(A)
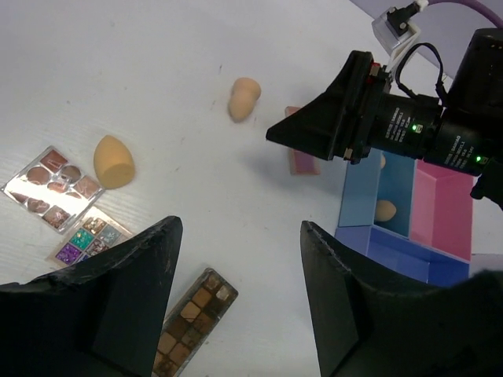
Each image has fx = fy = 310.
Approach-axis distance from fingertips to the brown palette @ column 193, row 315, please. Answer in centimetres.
3.5 cm

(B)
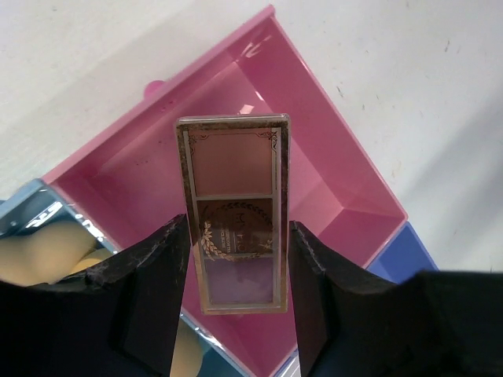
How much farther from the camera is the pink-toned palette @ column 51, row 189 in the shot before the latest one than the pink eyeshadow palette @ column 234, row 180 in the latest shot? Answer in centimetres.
18.8 cm

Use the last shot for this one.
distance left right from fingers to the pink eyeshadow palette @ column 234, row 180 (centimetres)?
Left: 0.1 cm

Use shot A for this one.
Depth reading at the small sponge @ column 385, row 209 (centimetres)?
45.5 cm

